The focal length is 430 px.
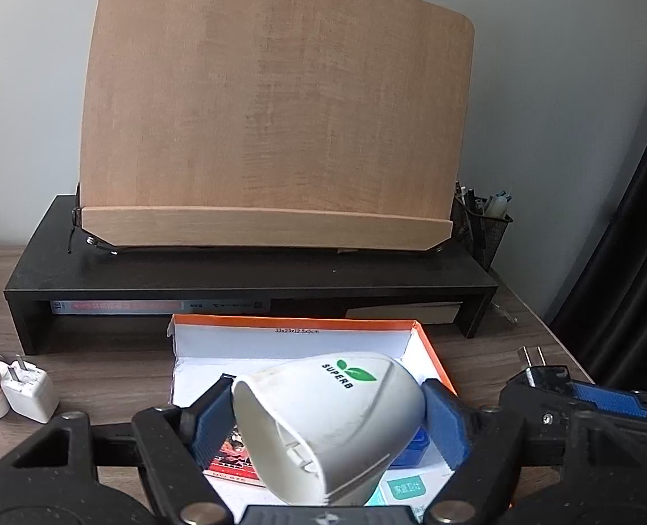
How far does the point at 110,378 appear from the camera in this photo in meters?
0.33

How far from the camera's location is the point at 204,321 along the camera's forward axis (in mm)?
353

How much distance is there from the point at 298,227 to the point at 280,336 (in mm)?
105

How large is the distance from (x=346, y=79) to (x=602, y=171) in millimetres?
611

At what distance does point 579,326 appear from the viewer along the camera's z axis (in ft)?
2.60

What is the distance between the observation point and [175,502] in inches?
2.39

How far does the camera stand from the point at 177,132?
353 mm

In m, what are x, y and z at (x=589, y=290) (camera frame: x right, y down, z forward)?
(0.551, 0.050, 0.754)

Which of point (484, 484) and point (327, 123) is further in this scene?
point (327, 123)

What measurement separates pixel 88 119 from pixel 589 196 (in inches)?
32.91

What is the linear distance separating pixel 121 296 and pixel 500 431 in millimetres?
314

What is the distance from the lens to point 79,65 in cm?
39.0

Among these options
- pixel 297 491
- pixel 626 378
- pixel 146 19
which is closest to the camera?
pixel 297 491

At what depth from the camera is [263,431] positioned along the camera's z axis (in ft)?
0.41

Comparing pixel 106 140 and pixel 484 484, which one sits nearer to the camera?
pixel 484 484

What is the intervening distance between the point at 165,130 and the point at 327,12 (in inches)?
7.47

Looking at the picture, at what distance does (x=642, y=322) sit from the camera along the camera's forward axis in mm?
632

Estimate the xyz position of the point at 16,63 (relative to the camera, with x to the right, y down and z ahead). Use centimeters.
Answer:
(-35.9, -24.0, 35.9)

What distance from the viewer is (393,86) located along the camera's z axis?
0.40 metres

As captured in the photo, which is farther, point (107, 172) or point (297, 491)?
point (107, 172)

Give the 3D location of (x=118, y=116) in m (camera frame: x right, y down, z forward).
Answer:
(-0.182, -0.133, 0.332)

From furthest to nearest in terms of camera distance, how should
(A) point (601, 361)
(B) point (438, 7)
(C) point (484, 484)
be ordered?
1. (A) point (601, 361)
2. (B) point (438, 7)
3. (C) point (484, 484)

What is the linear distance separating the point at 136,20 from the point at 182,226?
0.20 meters
